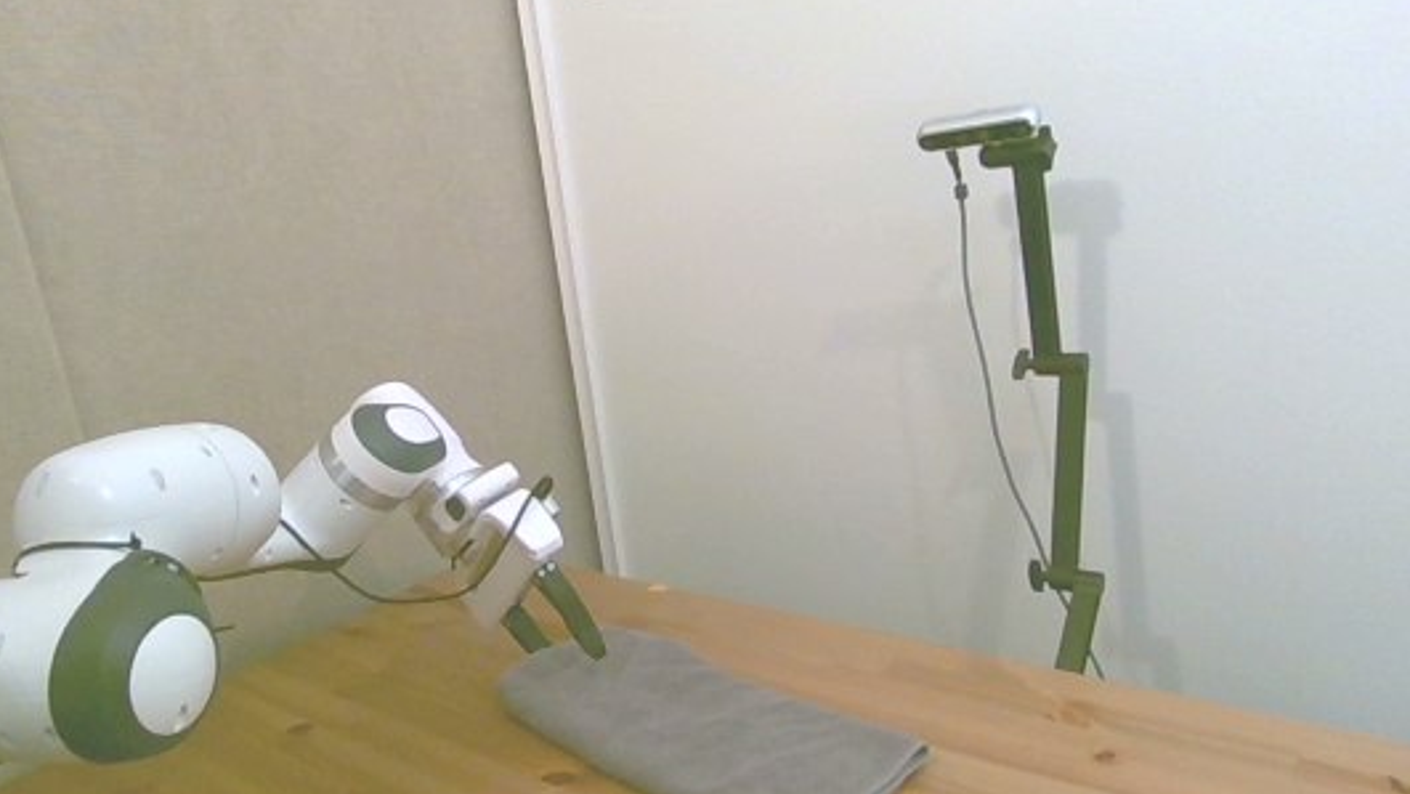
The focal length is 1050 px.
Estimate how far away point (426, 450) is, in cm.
97.6
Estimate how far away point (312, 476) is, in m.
0.961
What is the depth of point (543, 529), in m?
0.964
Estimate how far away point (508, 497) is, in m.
0.977
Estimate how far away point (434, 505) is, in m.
1.020
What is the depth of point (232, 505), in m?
0.744
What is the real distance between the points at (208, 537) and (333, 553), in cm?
25.6
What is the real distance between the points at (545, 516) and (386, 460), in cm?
15.3
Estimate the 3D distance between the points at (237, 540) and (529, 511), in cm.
28.0
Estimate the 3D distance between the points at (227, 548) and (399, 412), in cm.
25.8
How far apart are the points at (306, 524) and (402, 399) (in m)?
0.158
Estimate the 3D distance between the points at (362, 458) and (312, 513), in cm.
7.8
